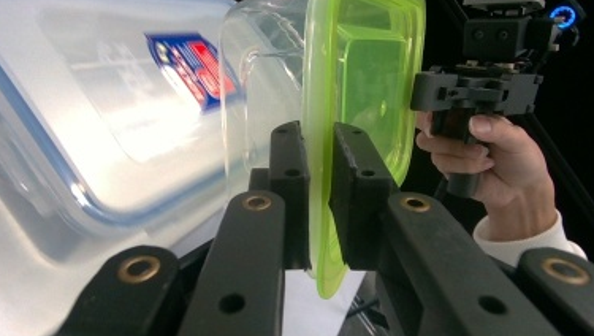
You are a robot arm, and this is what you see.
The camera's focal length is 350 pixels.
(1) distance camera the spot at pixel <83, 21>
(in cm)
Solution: 15.4 centimetres.
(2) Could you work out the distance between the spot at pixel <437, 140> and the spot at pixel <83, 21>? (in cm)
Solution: Roughly 25.6 centimetres.
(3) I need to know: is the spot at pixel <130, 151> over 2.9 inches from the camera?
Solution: Yes
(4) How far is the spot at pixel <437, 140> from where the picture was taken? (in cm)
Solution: 28.6 centimetres.
